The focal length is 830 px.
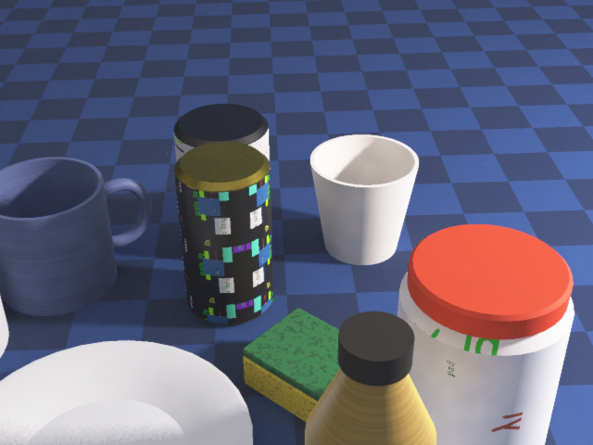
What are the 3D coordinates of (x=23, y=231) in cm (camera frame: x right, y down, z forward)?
(-19.2, 0.6, 58.0)

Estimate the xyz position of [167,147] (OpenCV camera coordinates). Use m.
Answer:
(-0.132, -0.076, 0.845)

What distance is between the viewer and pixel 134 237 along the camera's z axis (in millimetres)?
669

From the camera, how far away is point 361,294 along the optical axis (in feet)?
2.107

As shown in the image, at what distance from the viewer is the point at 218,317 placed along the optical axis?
23.76 inches

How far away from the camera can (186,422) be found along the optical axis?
0.524 metres

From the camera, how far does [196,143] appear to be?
0.622 metres

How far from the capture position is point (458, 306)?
0.390 m

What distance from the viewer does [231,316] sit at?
1.977 feet

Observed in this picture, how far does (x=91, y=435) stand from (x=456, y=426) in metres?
0.233

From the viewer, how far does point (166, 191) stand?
77.3 centimetres

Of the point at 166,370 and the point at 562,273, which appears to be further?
the point at 166,370

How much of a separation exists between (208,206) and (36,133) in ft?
1.300

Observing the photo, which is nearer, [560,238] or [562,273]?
[562,273]

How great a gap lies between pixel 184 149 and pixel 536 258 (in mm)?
303

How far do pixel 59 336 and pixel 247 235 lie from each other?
6.34 inches

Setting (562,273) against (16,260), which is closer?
(562,273)
